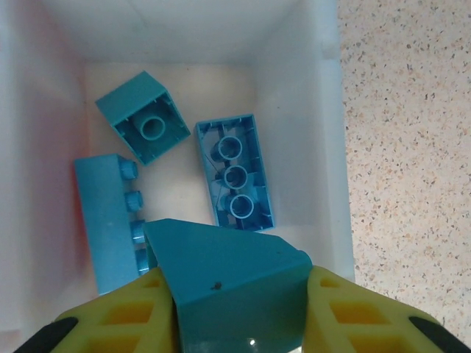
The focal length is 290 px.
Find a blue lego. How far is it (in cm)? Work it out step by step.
Location: (140, 109)
Edge pixels: (122, 84), (168, 149)
Span in pixels = sqrt((168 - 122)^2 + (149 - 84)^2) = 80 px
Real span ≈ 3.9 cm
Distance from the camera = focal length * real span / span in pixels = 290 * 3.9 / 80 = 14.1 cm
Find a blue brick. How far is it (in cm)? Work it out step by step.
Location: (232, 163)
Edge pixels: (207, 181), (264, 169)
Span in pixels = sqrt((264 - 207)^2 + (181 - 169)^2) = 58 px
Real span ≈ 3.2 cm
Distance from the camera = focal length * real span / span in pixels = 290 * 3.2 / 58 = 16.0 cm
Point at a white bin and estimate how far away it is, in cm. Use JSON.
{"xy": [228, 58], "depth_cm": 16.4}
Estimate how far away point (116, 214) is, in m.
0.13
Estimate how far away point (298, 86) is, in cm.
12.2
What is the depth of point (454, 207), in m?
0.22
